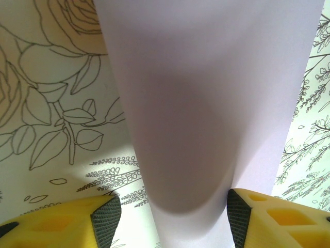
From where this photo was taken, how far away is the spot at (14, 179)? The camera is 6.7 centimetres from the spot at (14, 179).
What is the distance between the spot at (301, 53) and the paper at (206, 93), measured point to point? Straight line: 5.1 centimetres.
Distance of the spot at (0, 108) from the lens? Approximately 5.5 centimetres.
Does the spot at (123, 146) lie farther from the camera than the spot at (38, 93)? yes
